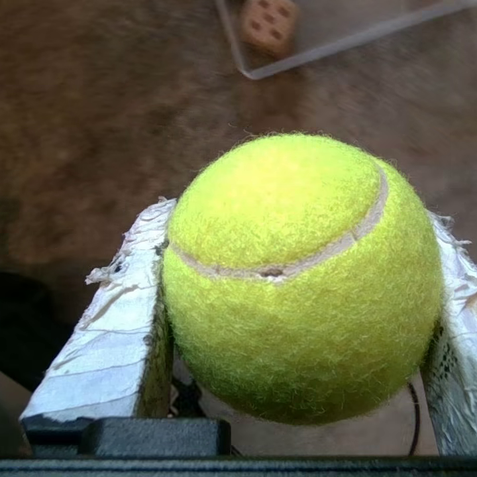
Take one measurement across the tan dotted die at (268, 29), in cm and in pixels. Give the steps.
True size ≈ 5.3 cm
Edges: (242, 29), (295, 29)
Size in the image = 295 − 242 = 53 px
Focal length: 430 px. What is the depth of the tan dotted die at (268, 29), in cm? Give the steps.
Distance from the camera = focal length × true size / size in the image = 430 × 5.3 / 53 = 43.0 cm
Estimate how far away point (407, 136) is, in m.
0.49
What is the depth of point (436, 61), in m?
0.47
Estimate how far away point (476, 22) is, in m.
0.46
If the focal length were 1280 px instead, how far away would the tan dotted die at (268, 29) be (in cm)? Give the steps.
Distance from the camera = focal length × true size / size in the image = 1280 × 5.3 / 53 = 128.0 cm
